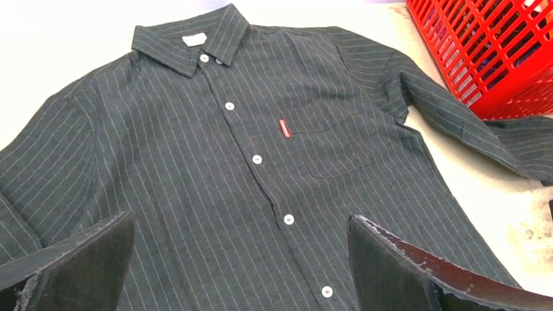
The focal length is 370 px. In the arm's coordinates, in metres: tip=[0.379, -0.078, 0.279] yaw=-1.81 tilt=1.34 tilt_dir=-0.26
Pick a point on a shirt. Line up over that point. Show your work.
Shirt: pixel (241, 143)
Going straight down, the gripper lands at: (219, 305)
Gap right in the picture ≈ 0.018 m
Gap up in the picture ≈ 0.191 m
Picture right, in the arm's axes = (cos(yaw), sin(yaw)) = (cos(-1.81), sin(-1.81)) = (-0.237, -0.972)
Picture up, in the arm's axes = (-sin(yaw), cos(yaw)) = (0.972, -0.237)
Move = gap right * picture right + gap up * picture up = 0.018 * (-0.237, -0.972) + 0.191 * (0.972, -0.237) = (0.181, -0.063) m
Target = tip + move = (0.379, -0.078) + (0.181, -0.063) = (0.560, -0.141) m
Distance to move = sqrt(0.181^2 + (-0.063)^2) = 0.192 m
Already lined up (within 0.02 m)? 0.192 >= 0.02, so no
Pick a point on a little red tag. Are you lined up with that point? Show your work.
Little red tag: pixel (282, 121)
Going straight down, the gripper lands at: (219, 305)
Gap right in the picture ≈ 0.071 m
Gap up in the picture ≈ 0.228 m
Picture right, in the arm's axes = (cos(yaw), sin(yaw)) = (cos(-1.81), sin(-1.81)) = (-0.237, -0.972)
Picture up, in the arm's axes = (-sin(yaw), cos(yaw)) = (0.972, -0.237)
Move = gap right * picture right + gap up * picture up = 0.071 * (-0.237, -0.972) + 0.228 * (0.972, -0.237) = (0.205, -0.123) m
Target = tip + move = (0.379, -0.078) + (0.205, -0.123) = (0.584, -0.201) m
Distance to move = sqrt(0.205^2 + (-0.123)^2) = 0.239 m
Lined up (within 0.02 m)? 0.239 >= 0.02, so no
